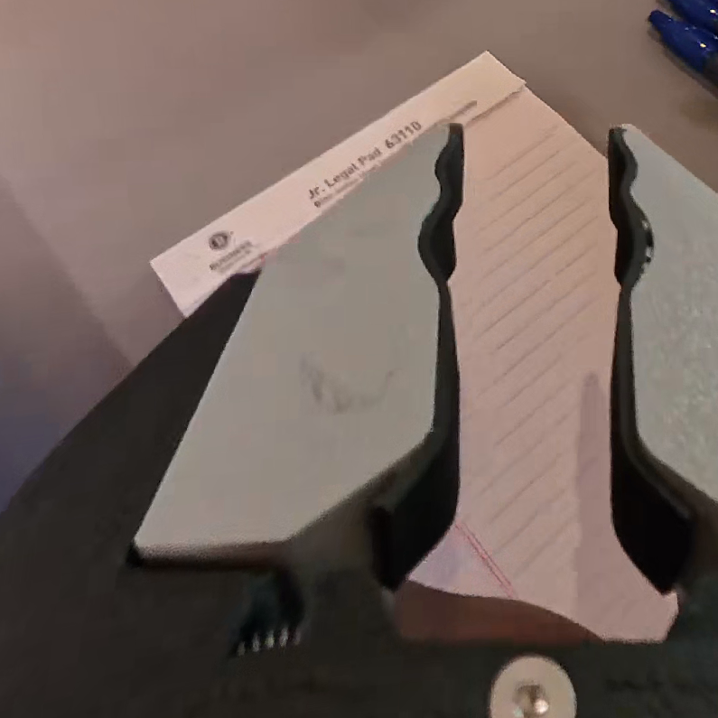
Prompt: Estimate the distance from the camera to the point at (70, 554). Measure in cm. Digits only.
Response: 7.6

Prompt: Which is the far one, the point at (641, 125) or the point at (379, 390)?
Response: point at (641, 125)

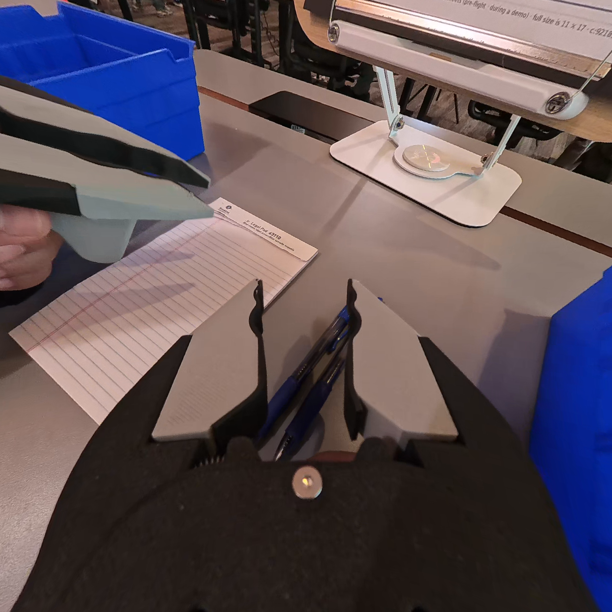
Prompt: Estimate the distance from the camera to the point at (587, 373). Measure in cm. Digits only.
Response: 14.9

Prompt: Which is the far one, the point at (173, 366) or the point at (337, 288)?
Response: point at (337, 288)

